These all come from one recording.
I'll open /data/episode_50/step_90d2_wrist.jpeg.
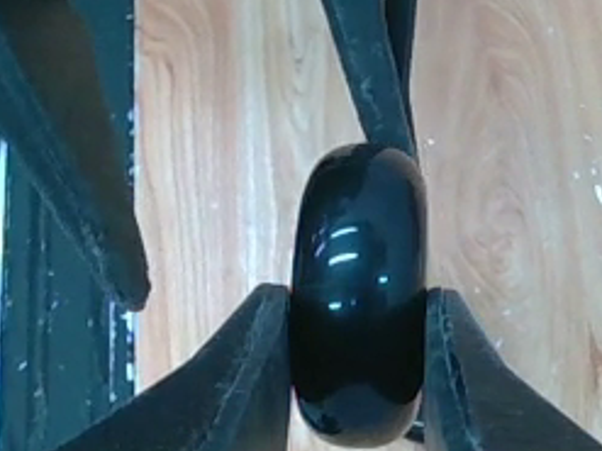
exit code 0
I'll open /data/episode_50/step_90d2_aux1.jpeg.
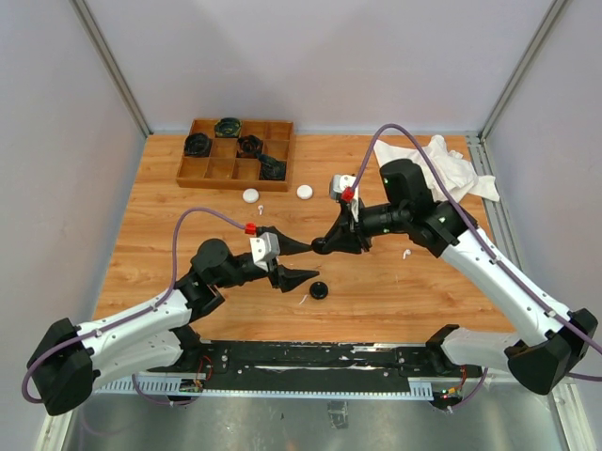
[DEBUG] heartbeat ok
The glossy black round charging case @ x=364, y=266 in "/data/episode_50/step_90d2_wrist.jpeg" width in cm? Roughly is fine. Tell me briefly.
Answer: 2 centimetres
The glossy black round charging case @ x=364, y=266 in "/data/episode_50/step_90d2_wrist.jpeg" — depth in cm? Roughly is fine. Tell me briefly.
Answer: Roughly 14 centimetres from the viewpoint.
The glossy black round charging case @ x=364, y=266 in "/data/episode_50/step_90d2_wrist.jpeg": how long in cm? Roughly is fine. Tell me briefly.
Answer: That's around 5 centimetres.
